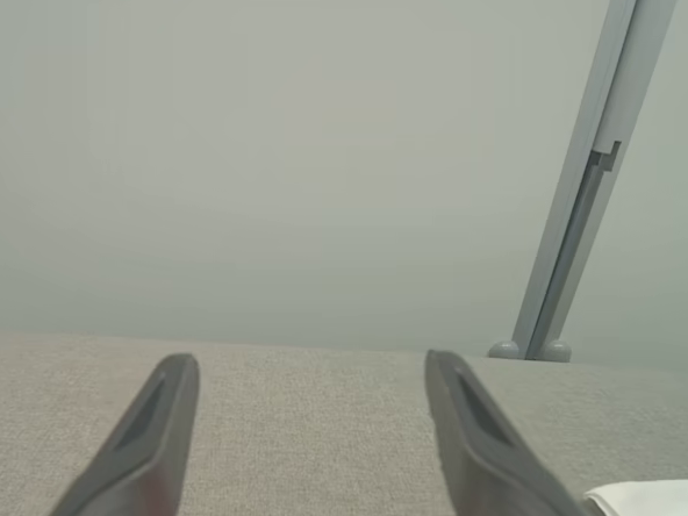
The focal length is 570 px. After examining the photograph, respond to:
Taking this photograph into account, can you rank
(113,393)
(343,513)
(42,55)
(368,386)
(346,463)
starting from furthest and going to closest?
(42,55)
(368,386)
(113,393)
(346,463)
(343,513)

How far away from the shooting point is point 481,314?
0.73 m

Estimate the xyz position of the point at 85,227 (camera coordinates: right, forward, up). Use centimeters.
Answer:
(-28.1, 61.4, 3.3)

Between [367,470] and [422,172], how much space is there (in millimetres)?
417

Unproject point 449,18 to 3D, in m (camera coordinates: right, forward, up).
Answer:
(0.105, 0.591, 0.239)

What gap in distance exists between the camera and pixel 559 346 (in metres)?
0.77

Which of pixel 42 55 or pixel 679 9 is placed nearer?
pixel 42 55

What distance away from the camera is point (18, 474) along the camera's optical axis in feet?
0.85

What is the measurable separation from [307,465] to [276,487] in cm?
2.3

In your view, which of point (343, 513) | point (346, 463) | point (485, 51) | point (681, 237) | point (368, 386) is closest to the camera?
point (343, 513)

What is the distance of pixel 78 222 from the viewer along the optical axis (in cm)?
61.1

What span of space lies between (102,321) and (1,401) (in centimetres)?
35.5

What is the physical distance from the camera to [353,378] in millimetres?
382

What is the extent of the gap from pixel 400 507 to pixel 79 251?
49.4 cm

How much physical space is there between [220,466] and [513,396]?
0.20 meters

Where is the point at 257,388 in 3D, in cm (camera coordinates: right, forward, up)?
(-5.4, 35.2, -8.2)

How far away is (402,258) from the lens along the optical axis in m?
0.68

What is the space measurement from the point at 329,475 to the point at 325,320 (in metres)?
0.42

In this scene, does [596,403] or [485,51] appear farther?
[485,51]

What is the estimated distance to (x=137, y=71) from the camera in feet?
1.85

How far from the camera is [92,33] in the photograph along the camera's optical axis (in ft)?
1.79

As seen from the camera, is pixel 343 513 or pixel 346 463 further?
pixel 346 463

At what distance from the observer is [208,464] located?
279 millimetres
